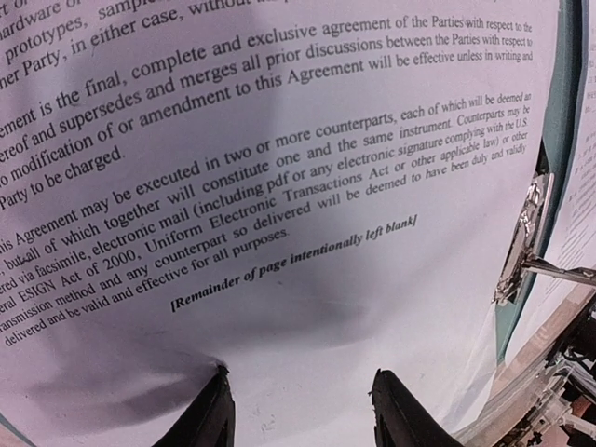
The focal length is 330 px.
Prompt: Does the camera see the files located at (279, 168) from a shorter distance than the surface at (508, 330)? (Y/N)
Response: Y

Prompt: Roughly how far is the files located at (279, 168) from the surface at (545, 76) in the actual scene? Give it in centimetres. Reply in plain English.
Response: Straight-line distance, the files located at (279, 168) to the surface at (545, 76): 10.5 centimetres.

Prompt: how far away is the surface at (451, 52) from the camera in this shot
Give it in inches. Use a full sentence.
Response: The surface at (451, 52) lies at roughly 2.7 inches from the camera.

